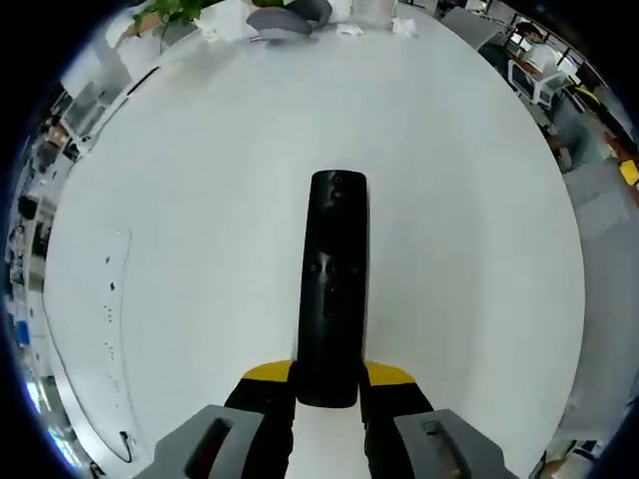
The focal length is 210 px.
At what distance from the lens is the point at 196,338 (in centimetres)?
12.3

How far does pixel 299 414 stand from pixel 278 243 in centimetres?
11.9

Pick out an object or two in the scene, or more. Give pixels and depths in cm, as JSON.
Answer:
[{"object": "black remote control", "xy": [330, 289], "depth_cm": 11.2}]

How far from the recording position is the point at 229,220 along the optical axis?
0.457 ft

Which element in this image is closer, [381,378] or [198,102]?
[381,378]

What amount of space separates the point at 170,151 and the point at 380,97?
0.230 m

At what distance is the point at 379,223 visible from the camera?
139mm

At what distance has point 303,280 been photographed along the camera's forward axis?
0.408 feet

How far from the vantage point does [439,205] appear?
142 mm

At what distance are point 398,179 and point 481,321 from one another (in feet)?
0.415

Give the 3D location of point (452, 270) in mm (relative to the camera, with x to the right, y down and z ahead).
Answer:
(87, 10, 132)

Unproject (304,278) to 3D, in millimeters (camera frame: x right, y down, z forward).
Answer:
(-16, 13, 124)

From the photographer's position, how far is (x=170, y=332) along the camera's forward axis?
123 mm

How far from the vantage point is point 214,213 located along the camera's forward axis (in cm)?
14.1

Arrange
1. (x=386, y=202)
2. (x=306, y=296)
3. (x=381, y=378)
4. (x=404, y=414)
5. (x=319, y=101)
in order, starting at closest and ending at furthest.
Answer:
(x=404, y=414)
(x=381, y=378)
(x=306, y=296)
(x=386, y=202)
(x=319, y=101)

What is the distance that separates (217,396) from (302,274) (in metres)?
0.115

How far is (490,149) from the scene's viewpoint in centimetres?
15.8

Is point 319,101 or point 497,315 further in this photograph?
point 319,101
